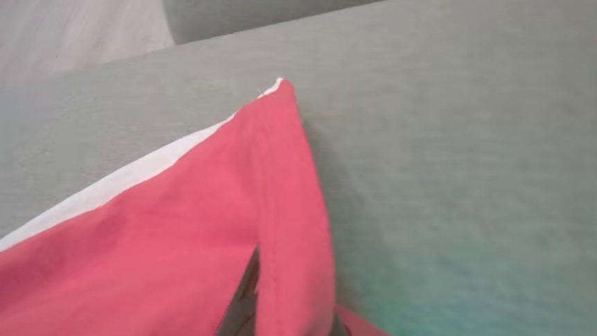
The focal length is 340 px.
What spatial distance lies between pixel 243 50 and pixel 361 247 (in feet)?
0.478

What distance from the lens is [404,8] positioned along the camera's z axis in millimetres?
196

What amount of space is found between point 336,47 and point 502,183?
109 mm

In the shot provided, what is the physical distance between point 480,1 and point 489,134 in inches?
3.29

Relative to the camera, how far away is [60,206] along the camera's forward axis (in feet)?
0.592

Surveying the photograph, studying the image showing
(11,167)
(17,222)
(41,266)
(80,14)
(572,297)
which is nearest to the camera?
(572,297)

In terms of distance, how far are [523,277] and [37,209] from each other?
237mm

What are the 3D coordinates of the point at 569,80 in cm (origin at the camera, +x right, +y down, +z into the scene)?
(10.4, -3.3, 14.0)

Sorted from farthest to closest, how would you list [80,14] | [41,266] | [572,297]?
[80,14] → [41,266] → [572,297]

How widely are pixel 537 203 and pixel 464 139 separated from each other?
0.113 ft

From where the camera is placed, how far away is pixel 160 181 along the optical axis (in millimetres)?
151

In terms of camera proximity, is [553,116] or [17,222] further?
[17,222]

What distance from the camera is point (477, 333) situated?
0.100 metres

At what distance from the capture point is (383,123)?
151mm

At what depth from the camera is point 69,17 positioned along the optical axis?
3.750 ft

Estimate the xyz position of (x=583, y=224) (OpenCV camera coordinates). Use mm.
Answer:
(90, 18, 109)

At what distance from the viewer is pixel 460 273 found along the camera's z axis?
0.110m

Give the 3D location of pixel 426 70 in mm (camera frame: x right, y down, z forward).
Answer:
(56, -43, 163)

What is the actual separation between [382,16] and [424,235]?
12.9cm

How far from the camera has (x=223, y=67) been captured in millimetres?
209

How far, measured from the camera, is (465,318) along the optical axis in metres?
0.103

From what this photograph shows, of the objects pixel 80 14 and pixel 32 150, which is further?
pixel 80 14

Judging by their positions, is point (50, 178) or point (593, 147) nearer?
point (593, 147)
